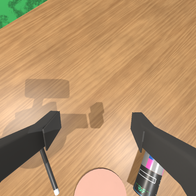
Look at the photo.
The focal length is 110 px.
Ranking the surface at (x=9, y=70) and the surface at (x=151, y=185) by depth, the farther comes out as the surface at (x=9, y=70).
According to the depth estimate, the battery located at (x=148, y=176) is 6.7 in from the camera.
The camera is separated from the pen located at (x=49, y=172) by 7.4 in.
